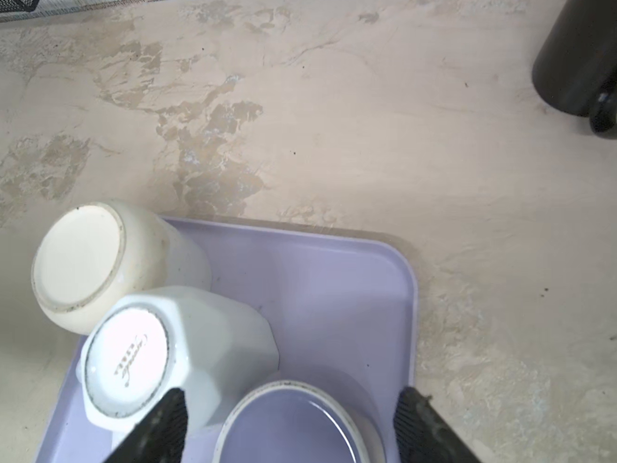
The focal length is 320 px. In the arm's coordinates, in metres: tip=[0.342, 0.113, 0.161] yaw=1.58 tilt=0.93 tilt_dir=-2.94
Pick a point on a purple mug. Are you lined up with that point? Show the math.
Purple mug: pixel (285, 450)
Going straight down, the gripper lands at: (318, 402)
Error right in the image ~ -0.016 m
Error up in the image ~ -0.018 m
Image right, in the arm's axes = (cos(yaw), sin(yaw)) = (cos(1.58), sin(1.58)) = (-0.009, 1.000)
Image up, in the arm's axes = (-sin(yaw), cos(yaw)) = (-1.000, -0.009)
Move = error right * image right + error up * image up = -0.016 * (-0.009, 1.000) + (-0.018) * (-1.000, -0.009) = (0.018, -0.016) m
Target = tip + move = (0.342, 0.113) + (0.018, -0.016) = (0.360, 0.097) m
Length of the move = sqrt(0.018**2 + (-0.016)**2) = 0.024 m
Lined up (within 0.02 m)? 0.024 >= 0.02, so no
